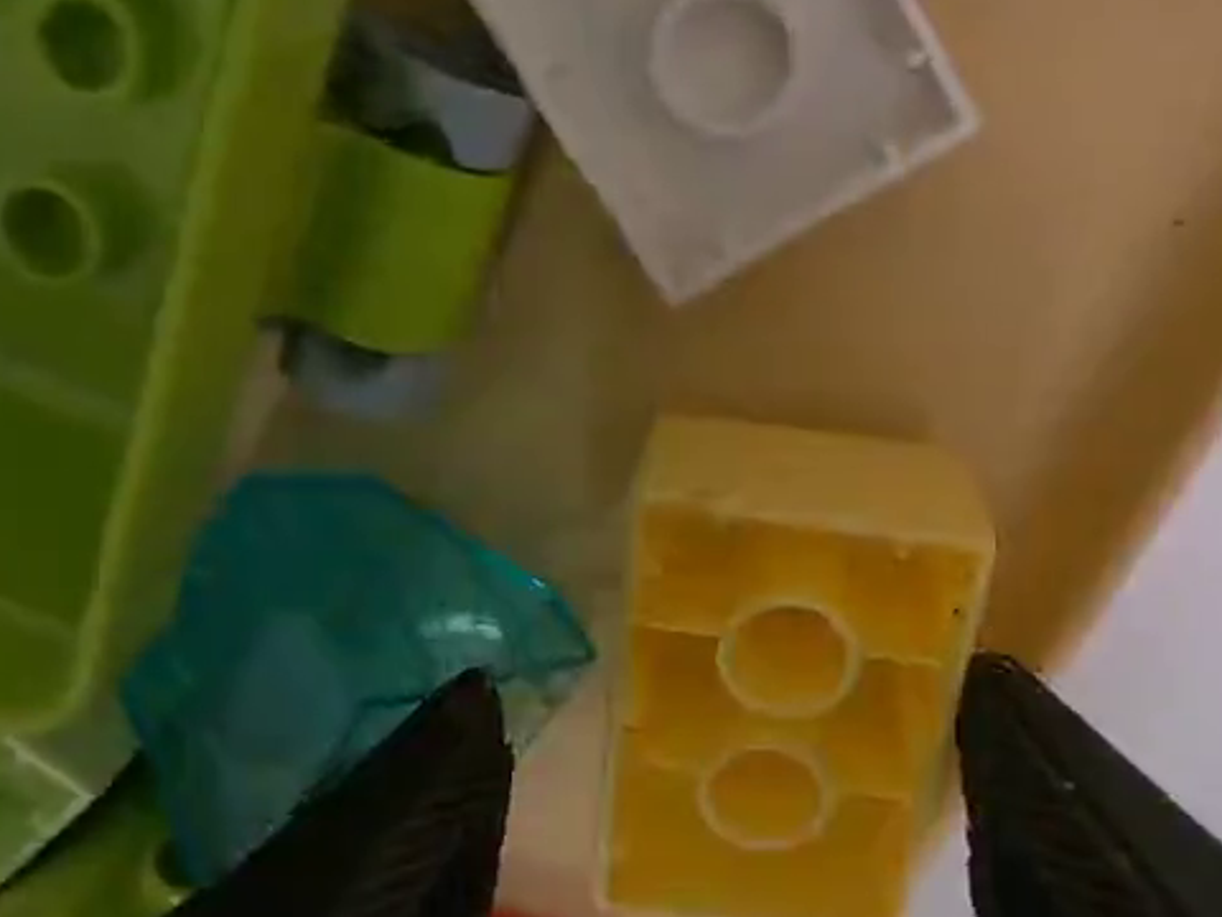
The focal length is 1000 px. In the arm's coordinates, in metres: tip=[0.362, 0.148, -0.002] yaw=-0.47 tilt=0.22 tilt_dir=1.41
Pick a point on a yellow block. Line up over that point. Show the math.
Yellow block: pixel (790, 732)
Where the gripper would land: (737, 717)
Gap right in the picture ≈ 0.005 m
Gap up in the picture ≈ -0.001 m
Picture right, in the arm's axes = (cos(yaw), sin(yaw)) = (cos(-0.47), sin(-0.47)) = (0.892, -0.453)
Picture up, in the arm's axes = (-sin(yaw), cos(yaw)) = (0.453, 0.892)
Move = gap right × picture right + gap up × picture up = 0.005 × (0.892, -0.453) + (-0.001) × (0.453, 0.892) = (0.004, -0.003) m
Goal = tip + move = (0.362, 0.148) + (0.004, -0.003) = (0.366, 0.145) m
Distance to move = √(0.004² + (-0.003)²) = 0.005 m
Lined up already (within 0.02 m)? 0.005 < 0.02, so yes
